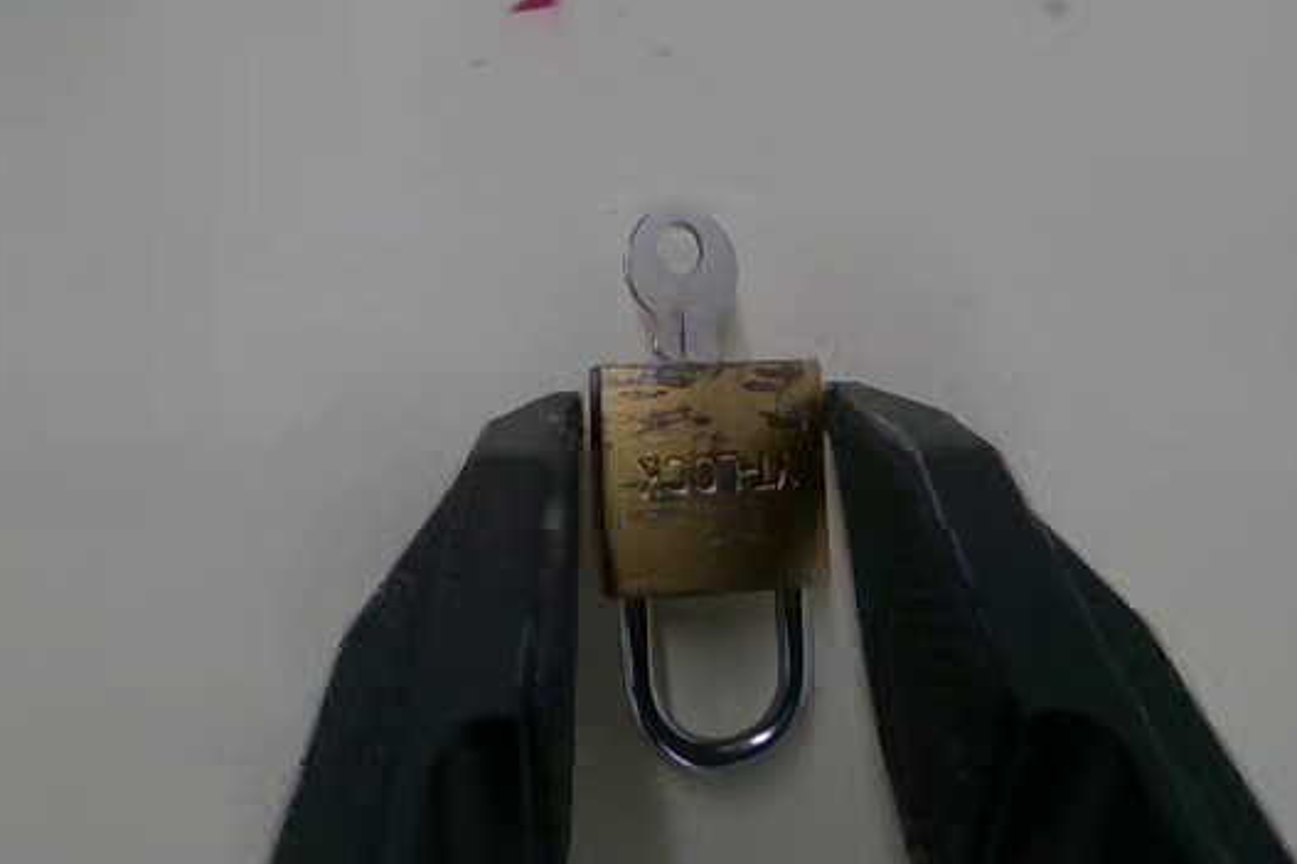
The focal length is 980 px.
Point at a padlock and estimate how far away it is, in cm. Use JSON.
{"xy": [707, 449], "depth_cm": 9.5}
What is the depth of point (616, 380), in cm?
9.5
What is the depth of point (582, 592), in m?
0.102
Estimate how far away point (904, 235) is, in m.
0.124
